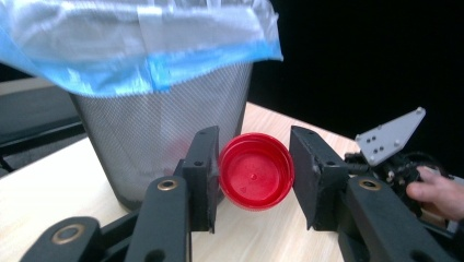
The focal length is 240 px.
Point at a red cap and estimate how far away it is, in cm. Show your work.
Location: (254, 170)
Edge pixels: (256, 132), (256, 210)
Size in the image = 210 - 132 = 78 px
Physical size ≈ 3.0 cm
Depth = focal length · physical size / size in the image = 240 · 3.0 / 78 = 9.2 cm
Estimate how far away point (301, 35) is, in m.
1.225
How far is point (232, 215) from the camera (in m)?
0.341
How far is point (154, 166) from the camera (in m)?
0.261
